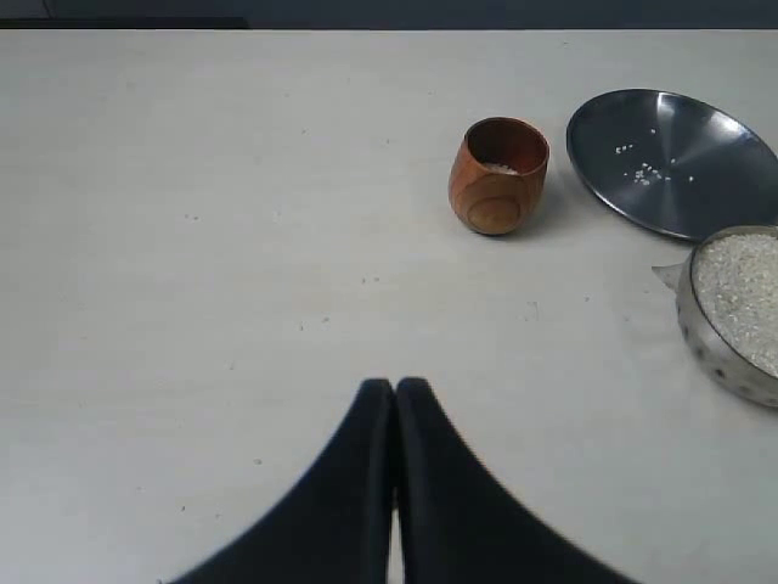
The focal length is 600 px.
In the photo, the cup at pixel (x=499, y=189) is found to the right of the gripper.
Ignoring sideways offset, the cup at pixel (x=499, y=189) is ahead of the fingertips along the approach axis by 34.0 cm.
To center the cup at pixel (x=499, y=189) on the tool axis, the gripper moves 8.2 cm right and 3.2 cm down.
